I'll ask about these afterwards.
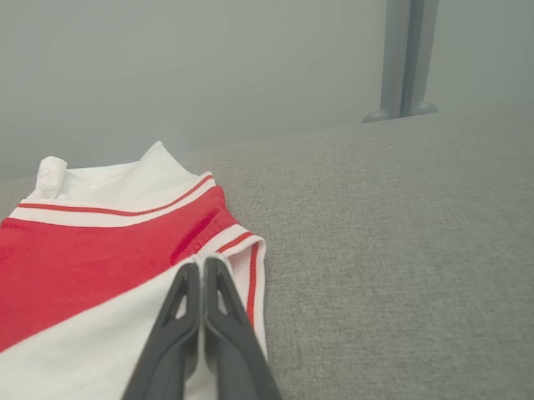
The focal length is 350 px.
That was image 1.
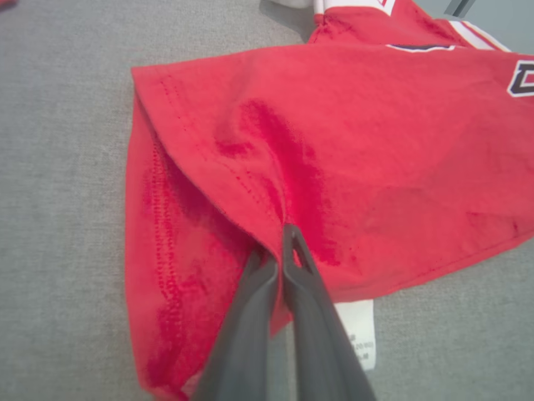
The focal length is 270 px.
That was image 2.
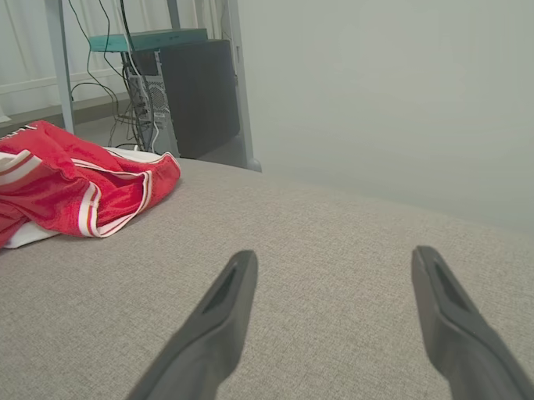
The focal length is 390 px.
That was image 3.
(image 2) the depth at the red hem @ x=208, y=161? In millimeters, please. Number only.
123
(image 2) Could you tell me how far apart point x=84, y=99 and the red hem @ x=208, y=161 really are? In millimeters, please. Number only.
87
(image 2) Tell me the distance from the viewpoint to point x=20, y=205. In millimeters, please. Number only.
120
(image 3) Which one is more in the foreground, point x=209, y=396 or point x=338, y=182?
point x=209, y=396
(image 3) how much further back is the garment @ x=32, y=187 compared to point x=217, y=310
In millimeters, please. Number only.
329
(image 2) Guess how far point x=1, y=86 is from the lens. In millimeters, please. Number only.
149
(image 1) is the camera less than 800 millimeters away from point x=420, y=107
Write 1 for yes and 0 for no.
1
